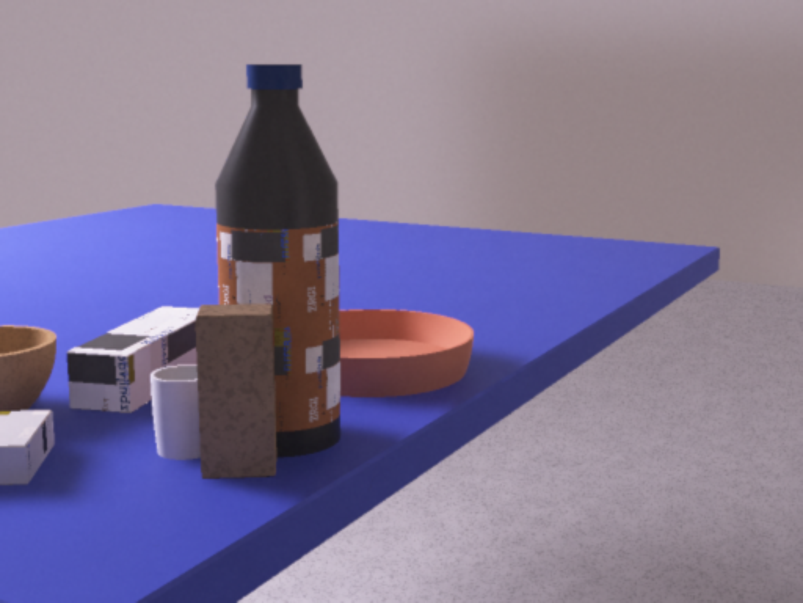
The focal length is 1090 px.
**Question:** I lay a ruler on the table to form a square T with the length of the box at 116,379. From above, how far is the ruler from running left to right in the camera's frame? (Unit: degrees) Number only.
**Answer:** 14

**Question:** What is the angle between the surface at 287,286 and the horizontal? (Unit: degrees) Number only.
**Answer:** 90

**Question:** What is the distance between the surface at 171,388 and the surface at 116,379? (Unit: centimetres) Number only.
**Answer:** 10

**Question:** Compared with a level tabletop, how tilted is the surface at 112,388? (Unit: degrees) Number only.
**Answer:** 90

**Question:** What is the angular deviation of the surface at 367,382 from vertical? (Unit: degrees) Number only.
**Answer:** 13

